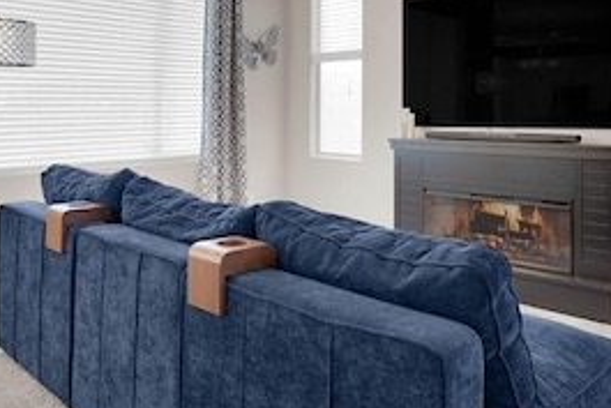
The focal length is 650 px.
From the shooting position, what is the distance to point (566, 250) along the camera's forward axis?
12.7 ft

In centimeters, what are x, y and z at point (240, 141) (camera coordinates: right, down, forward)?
(-51, -53, 531)

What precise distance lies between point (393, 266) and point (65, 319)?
5.20 feet

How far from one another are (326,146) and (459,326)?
14.2 ft

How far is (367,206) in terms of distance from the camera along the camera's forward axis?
5.29 meters

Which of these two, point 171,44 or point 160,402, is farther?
point 171,44

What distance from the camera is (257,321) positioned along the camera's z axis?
1682 mm

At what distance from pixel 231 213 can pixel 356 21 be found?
357 centimetres

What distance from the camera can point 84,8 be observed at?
456 cm

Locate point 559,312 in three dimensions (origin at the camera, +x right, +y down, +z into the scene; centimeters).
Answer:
(152, 63, 388)

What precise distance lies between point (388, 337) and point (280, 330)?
0.32 metres

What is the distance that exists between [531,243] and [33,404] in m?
2.84

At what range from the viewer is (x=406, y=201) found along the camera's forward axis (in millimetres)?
4618

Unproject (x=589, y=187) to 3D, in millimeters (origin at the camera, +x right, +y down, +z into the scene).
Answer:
(1658, -105, 3671)

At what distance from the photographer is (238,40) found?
17.1ft

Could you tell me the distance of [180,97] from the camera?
5.20 m

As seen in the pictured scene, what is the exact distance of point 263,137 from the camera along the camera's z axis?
5746mm

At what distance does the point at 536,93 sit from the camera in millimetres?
4087

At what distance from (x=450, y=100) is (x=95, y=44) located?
102 inches

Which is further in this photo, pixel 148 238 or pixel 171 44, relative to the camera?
pixel 171 44
